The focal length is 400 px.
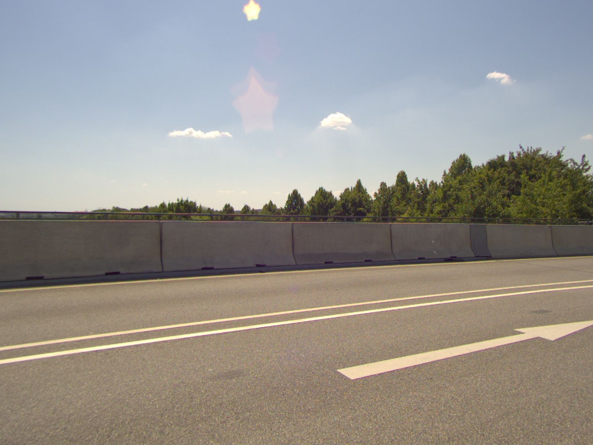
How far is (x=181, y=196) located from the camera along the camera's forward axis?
56.8m

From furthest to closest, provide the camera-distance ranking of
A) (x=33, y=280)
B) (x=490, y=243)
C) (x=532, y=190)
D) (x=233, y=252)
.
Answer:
(x=532, y=190), (x=490, y=243), (x=233, y=252), (x=33, y=280)

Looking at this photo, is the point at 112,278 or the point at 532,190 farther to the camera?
the point at 532,190

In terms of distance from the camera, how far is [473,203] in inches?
846

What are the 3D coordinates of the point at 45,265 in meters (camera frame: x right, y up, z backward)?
(-5.04, -0.83, -7.90)

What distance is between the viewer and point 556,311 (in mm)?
6310

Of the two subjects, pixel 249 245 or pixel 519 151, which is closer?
pixel 249 245

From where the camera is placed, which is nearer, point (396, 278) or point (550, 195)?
point (396, 278)

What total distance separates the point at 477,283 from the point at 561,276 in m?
2.99

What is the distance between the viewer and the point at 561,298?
743 cm

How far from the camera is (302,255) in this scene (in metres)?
11.0

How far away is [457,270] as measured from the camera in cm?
1057

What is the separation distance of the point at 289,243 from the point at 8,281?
20.8 feet

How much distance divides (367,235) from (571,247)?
32.4 ft

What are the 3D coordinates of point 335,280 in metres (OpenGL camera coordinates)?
(0.83, -1.19, -8.59)

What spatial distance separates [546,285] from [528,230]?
25.9ft

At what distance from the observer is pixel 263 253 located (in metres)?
10.5

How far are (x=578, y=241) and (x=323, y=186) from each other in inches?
2379

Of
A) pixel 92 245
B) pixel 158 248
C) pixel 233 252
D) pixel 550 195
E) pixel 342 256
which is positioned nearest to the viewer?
pixel 92 245

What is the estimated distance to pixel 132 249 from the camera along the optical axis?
29.0ft

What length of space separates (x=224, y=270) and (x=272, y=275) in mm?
1319

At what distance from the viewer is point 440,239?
1371cm

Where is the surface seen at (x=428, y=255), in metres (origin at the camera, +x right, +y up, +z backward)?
(4.28, -1.04, -13.18)
